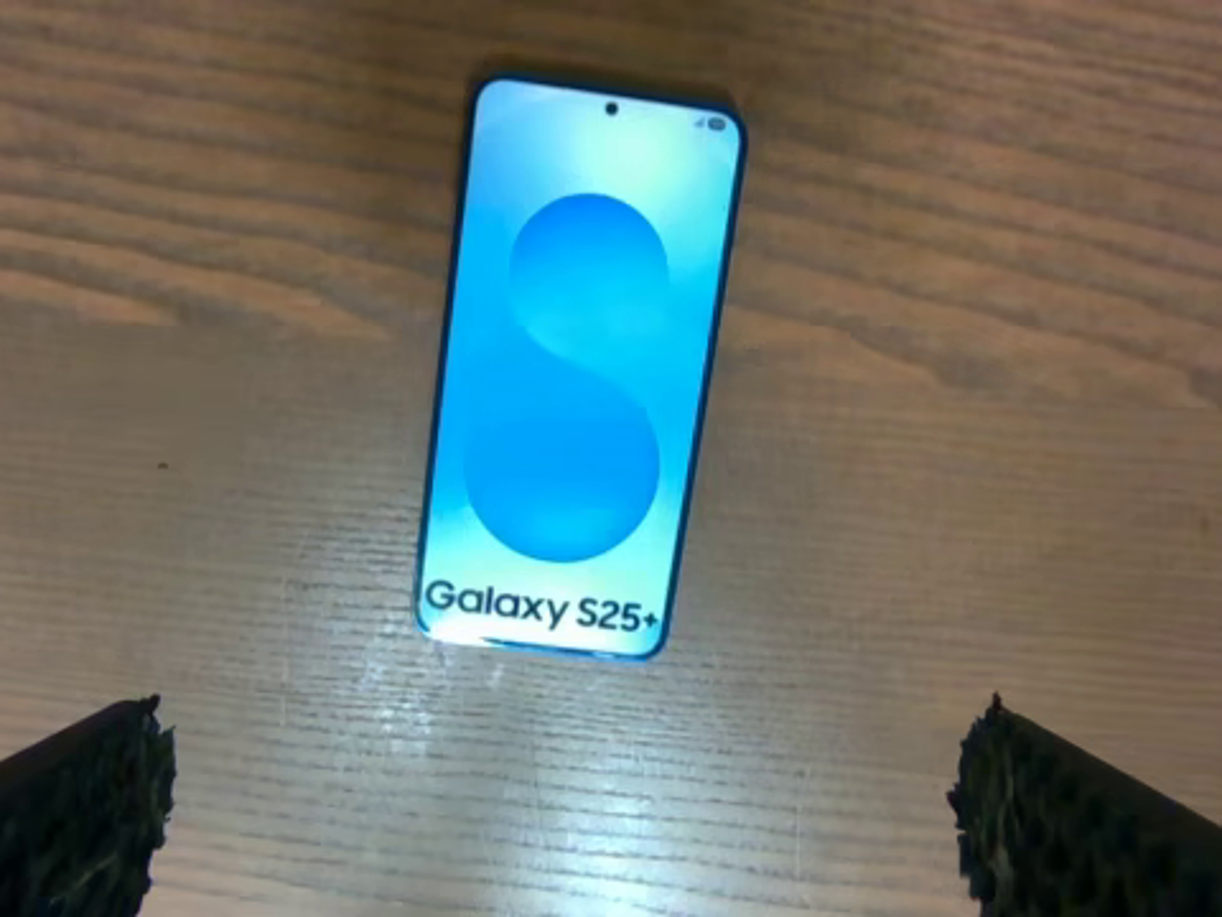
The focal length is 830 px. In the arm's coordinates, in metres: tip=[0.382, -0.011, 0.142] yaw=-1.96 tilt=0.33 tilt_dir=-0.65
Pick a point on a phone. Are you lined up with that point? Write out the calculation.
Phone: pixel (602, 169)
Where the gripper would land: (525, 507)
Gap right in the image ~ 0.020 m
Gap up in the image ~ 0.093 m
Image right, in the arm's axes = (cos(yaw), sin(yaw)) = (cos(-1.96), sin(-1.96)) = (-0.379, -0.925)
Image up, in the arm's axes = (-sin(yaw), cos(yaw)) = (0.925, -0.379)
Move = gap right * image right + gap up * image up = 0.020 * (-0.379, -0.925) + 0.093 * (0.925, -0.379) = (0.078, -0.054) m
Target = tip + move = (0.382, -0.011) + (0.078, -0.054) = (0.460, -0.065) m
Distance to move = sqrt(0.078**2 + (-0.054)**2) = 0.095 m
Lined up (within 0.02 m)? 0.095 >= 0.02, so no
